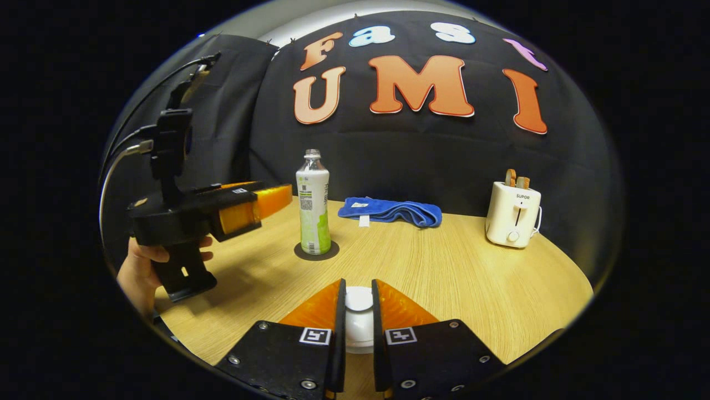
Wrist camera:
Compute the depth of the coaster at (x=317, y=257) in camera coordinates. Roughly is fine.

about 33 centimetres

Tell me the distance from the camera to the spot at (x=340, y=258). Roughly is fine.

about 33 centimetres

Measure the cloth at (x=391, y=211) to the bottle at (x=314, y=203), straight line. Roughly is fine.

about 29 centimetres

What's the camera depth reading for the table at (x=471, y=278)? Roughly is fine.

about 23 centimetres

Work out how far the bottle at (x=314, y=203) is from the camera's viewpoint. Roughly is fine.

about 31 centimetres

